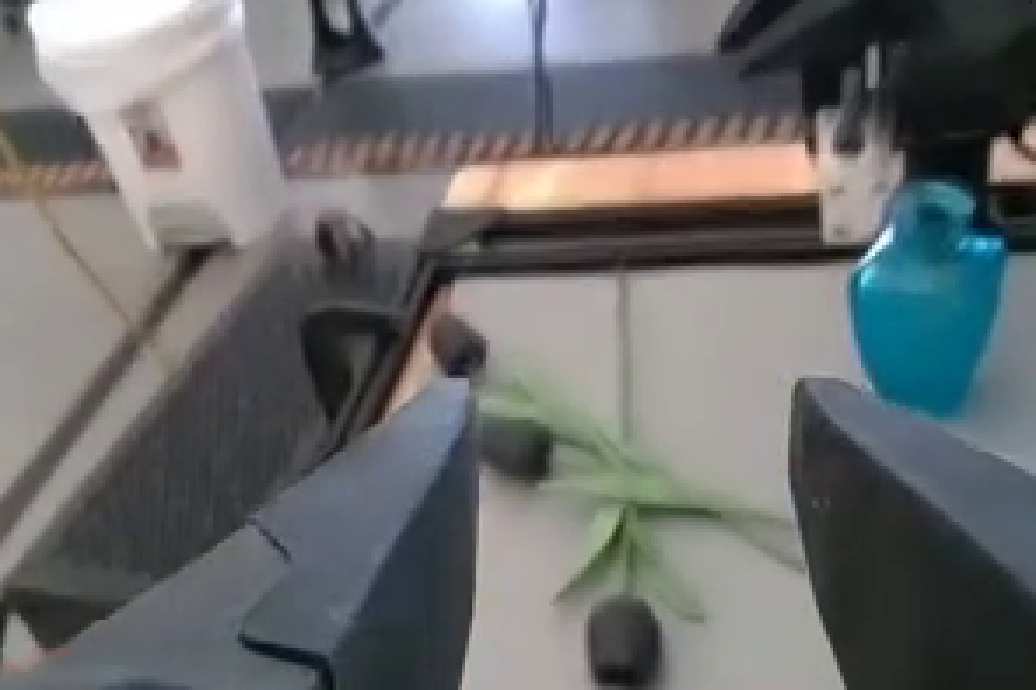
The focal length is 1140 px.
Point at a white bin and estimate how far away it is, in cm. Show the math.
Position in the image: (131, 26)
Edges: (85, 121), (256, 82)
Apparent span = √((256 - 85)² + (121 - 82)²) = 175 px
Actual span ≈ 37.4 cm
Depth = focal length · actual span / apparent span = 1140 · 37.4 / 175 = 243.6 cm
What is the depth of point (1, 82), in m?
3.692
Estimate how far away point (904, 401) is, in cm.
63.9
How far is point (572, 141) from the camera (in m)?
2.765
